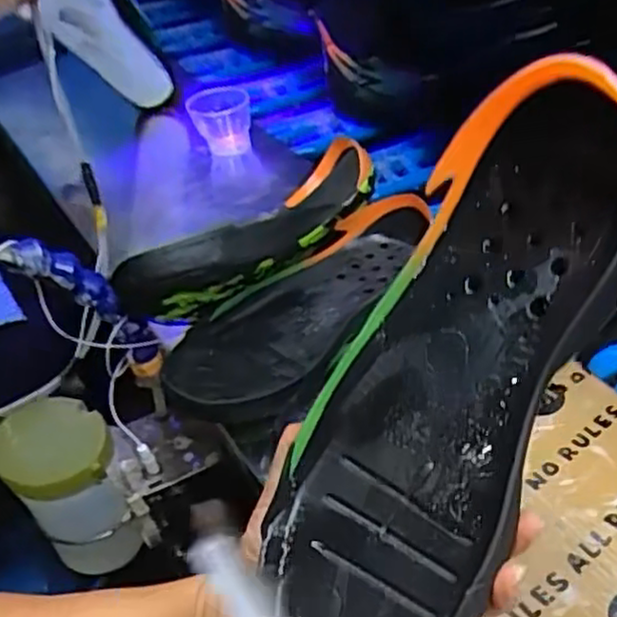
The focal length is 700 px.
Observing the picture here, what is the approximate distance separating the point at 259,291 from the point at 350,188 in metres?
0.113

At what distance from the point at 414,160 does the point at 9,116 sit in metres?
0.597

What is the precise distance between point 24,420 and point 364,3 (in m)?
0.744

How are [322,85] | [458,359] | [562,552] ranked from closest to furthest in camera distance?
[458,359] < [562,552] < [322,85]

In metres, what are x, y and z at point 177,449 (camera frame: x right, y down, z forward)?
(-0.101, 0.116, 0.576)

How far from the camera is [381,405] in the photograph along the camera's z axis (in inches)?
11.59

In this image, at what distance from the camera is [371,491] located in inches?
11.17

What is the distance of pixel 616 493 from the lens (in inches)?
15.55

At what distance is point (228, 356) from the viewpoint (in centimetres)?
53.3

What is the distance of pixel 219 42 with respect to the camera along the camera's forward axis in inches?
46.87

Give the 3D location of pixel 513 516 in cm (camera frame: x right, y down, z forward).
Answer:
(7.6, 7.7, 24.3)

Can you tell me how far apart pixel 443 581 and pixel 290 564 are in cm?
6.8

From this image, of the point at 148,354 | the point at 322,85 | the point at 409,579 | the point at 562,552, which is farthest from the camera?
the point at 322,85

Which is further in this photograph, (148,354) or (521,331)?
(148,354)

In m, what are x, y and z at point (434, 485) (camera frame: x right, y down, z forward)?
(0.050, 0.071, 0.269)

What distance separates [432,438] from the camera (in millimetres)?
277

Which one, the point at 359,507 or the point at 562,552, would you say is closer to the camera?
the point at 359,507

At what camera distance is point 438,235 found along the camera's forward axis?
0.304m

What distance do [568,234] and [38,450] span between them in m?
0.395

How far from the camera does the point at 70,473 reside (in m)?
0.499

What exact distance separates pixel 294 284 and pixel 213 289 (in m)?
0.083

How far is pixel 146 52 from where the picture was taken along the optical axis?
33.72 inches

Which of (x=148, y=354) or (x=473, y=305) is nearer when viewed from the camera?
(x=473, y=305)
